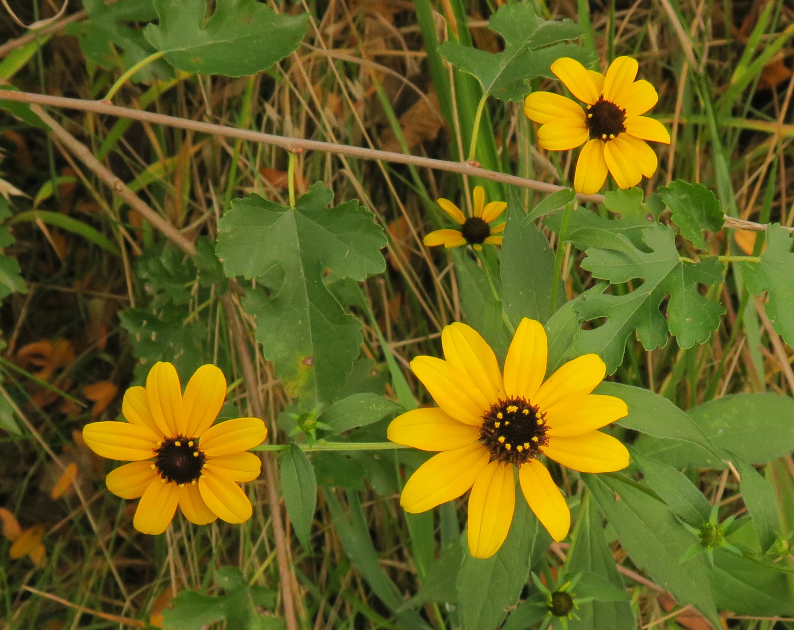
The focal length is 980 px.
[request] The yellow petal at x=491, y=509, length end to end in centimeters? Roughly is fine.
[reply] 2 centimeters
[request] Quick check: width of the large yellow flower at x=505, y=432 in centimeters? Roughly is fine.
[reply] 4 centimeters
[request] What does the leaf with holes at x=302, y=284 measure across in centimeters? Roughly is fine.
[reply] 3 centimeters
